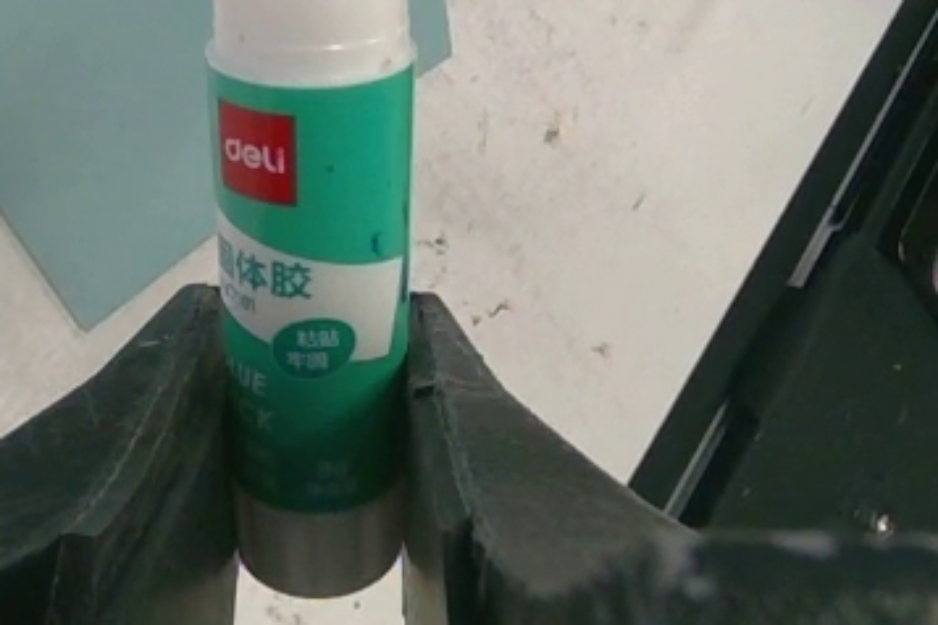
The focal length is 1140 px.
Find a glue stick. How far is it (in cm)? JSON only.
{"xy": [311, 53], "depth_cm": 9.8}
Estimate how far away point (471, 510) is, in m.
0.077
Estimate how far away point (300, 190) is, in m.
0.102
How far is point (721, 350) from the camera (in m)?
0.395
